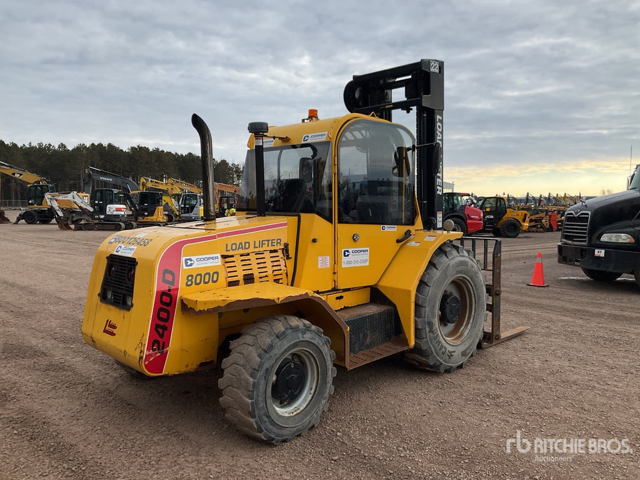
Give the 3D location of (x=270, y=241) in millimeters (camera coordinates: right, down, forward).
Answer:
(-424, 13, 4004)

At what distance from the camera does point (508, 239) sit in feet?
76.5

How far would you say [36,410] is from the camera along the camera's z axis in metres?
4.10

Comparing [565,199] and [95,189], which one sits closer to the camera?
[95,189]

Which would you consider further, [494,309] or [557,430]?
[494,309]

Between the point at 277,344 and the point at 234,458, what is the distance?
2.78 feet

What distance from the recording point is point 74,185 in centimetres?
7106

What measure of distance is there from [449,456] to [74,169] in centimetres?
7638

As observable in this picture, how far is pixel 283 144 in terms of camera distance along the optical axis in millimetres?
4508

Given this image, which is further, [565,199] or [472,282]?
[565,199]

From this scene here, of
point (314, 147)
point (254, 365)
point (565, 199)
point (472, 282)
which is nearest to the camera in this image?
point (254, 365)

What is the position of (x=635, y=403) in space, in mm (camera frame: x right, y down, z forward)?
(2832, 1468, 4211)

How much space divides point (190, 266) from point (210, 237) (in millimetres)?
295

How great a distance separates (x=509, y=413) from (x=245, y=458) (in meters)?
2.25

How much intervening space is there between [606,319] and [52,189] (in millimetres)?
35516

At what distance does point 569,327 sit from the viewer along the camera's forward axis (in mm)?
6762

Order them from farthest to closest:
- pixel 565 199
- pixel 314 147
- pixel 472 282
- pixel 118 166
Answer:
1. pixel 118 166
2. pixel 565 199
3. pixel 472 282
4. pixel 314 147

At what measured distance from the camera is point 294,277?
4.16m

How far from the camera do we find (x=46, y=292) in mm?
9031

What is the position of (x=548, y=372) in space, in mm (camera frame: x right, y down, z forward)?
(2419, 1407, 4965)

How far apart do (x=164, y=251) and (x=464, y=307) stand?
3.54m

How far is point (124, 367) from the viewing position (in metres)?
4.74

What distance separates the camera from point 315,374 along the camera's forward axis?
12.3 ft
